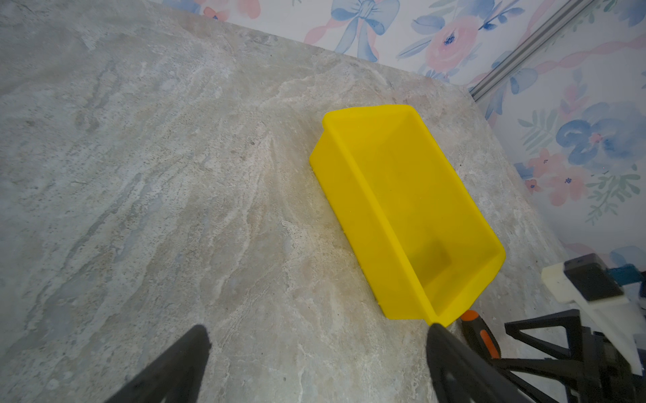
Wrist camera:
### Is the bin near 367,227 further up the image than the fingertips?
Yes.

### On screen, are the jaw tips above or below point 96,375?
The jaw tips appear above point 96,375 in the shot.

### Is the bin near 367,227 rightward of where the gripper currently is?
yes

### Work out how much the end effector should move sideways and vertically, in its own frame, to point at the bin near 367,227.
Go 5.7 centimetres to the right and 4.6 centimetres down.

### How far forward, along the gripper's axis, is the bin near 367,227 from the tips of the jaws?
Something like 15.4 centimetres.

